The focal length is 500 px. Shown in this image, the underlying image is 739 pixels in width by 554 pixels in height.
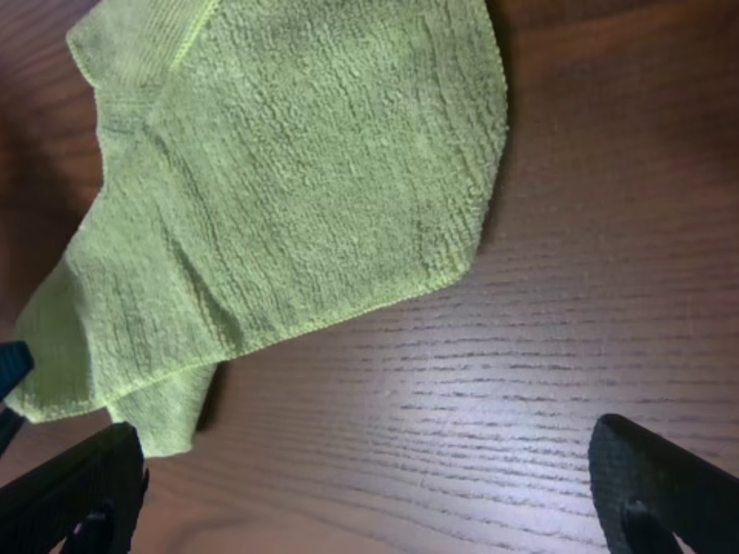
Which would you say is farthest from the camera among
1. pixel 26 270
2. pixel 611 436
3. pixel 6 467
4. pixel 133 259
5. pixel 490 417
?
pixel 6 467

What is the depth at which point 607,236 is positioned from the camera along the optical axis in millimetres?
151

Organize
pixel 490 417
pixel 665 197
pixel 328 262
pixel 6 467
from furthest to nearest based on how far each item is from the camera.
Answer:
pixel 6 467 → pixel 328 262 → pixel 490 417 → pixel 665 197

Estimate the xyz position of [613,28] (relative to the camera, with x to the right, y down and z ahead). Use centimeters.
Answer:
(6.7, -6.9, 13.9)

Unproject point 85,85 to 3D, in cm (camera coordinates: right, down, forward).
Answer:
(-14.9, -10.1, 25.5)

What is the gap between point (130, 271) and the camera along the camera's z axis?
0.246m

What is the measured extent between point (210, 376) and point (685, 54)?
0.736ft

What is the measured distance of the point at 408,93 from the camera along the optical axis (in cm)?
16.7

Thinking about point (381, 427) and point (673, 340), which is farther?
point (381, 427)

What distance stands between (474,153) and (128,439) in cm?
12.3

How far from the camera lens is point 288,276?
0.699 feet

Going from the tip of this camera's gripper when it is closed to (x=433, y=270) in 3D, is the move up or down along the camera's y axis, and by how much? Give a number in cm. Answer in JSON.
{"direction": "up", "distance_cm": 3.7}

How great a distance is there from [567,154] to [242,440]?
202 mm

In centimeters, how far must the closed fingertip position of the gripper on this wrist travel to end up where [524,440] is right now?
10.4

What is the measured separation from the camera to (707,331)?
5.66 inches

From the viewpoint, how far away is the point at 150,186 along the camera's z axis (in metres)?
0.228

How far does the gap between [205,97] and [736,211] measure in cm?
18.4

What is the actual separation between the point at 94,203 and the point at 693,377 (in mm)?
262

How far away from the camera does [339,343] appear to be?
0.687 ft

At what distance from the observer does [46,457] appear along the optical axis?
0.371 meters

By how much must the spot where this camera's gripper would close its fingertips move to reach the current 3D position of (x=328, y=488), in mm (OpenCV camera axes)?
(-16, 64, 136)

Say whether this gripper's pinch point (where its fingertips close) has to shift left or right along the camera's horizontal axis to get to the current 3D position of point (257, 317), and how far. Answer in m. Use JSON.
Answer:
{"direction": "left", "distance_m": 0.047}

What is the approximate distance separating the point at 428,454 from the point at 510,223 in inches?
3.85

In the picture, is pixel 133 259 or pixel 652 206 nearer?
pixel 652 206

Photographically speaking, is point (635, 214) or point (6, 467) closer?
point (635, 214)

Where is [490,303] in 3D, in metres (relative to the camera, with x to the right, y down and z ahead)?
(0.041, 0.009, 0.173)

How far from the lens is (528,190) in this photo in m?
0.159
